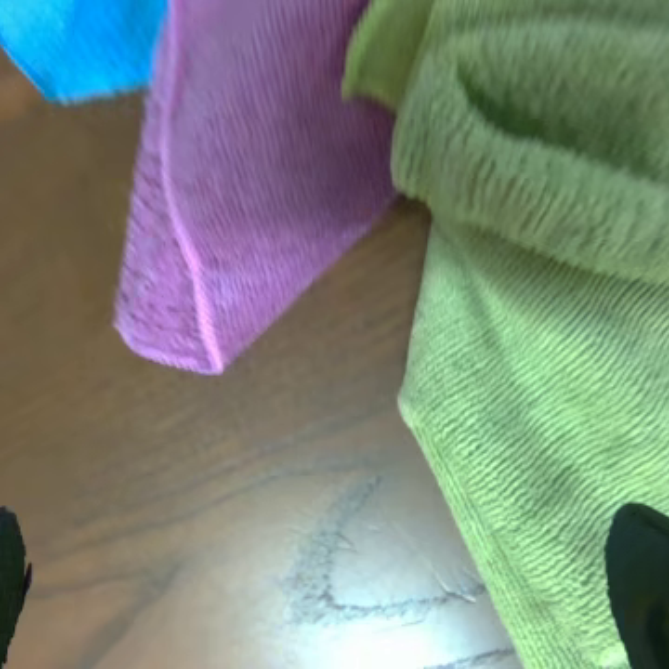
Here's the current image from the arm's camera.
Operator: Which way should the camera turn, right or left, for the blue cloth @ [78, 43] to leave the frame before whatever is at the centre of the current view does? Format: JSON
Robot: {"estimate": "right"}
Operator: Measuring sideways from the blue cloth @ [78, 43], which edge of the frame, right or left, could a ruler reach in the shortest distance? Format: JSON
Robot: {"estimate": "left"}
